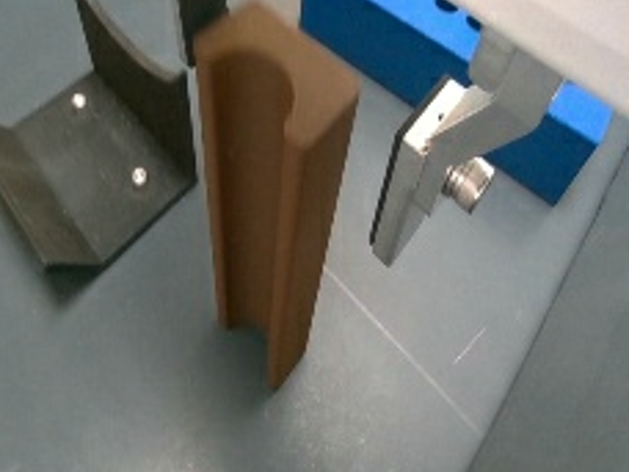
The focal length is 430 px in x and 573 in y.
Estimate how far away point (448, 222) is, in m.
0.294
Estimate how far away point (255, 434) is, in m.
0.227
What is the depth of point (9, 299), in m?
0.256
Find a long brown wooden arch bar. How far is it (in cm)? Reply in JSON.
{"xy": [277, 111], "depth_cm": 14.3}
